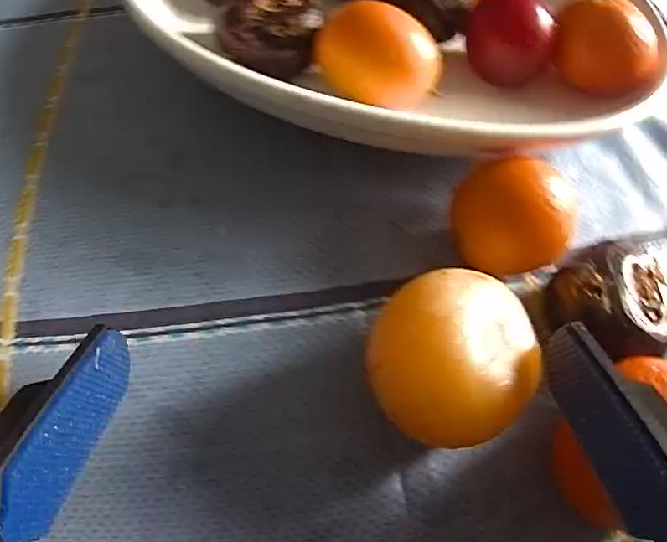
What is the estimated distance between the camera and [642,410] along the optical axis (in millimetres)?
77

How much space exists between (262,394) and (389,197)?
7.6 cm

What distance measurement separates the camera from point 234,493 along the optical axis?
0.378 feet

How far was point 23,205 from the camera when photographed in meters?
0.15

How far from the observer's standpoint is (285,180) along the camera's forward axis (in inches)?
6.54

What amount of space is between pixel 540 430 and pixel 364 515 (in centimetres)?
5.2

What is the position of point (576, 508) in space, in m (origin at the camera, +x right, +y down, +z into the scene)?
(0.061, 0.064, 0.113)

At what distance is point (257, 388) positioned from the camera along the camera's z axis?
0.13m

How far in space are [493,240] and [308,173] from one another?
0.07 meters

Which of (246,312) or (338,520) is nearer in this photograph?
(338,520)

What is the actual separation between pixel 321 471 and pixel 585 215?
126 mm

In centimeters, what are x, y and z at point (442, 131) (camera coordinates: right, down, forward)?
(2.9, -3.6, 13.0)

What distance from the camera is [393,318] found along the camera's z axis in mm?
110

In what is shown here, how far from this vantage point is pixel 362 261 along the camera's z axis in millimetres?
153

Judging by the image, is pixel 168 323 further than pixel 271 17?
No

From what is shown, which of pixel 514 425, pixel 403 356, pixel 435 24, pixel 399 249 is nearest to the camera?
pixel 403 356

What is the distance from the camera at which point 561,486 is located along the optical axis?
4.58 inches
